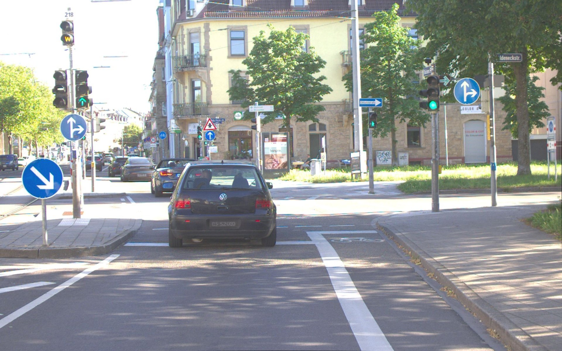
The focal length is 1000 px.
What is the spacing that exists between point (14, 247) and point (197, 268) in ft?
9.79

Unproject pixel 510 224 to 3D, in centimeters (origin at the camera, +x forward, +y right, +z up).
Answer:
(1766, 408, -92)

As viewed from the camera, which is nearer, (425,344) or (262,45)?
(425,344)

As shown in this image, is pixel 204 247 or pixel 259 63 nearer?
pixel 204 247

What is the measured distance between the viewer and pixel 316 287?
11325 mm

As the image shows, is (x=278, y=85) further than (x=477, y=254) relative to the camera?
Yes

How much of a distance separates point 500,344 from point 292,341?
1693 mm

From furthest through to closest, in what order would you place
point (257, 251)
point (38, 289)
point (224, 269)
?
point (257, 251)
point (224, 269)
point (38, 289)

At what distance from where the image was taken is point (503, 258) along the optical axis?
12.9m

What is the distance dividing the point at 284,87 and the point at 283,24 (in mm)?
14686

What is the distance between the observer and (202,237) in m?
15.0

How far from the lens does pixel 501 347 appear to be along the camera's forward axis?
8034 millimetres

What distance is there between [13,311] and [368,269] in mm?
5016

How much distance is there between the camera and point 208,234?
14.9m

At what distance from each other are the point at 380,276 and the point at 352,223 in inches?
314

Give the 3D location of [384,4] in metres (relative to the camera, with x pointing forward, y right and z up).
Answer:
(74.96, 7.84, 12.41)

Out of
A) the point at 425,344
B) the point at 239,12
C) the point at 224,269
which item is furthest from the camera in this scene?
the point at 239,12

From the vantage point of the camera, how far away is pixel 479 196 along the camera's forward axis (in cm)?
2866

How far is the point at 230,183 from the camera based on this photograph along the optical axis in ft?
49.3

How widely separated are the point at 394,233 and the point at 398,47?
141 ft

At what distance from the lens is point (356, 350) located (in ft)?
25.7

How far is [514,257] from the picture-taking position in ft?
42.3

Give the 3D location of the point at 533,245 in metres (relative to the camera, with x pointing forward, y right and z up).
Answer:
(14.12, 3.58, -1.03)
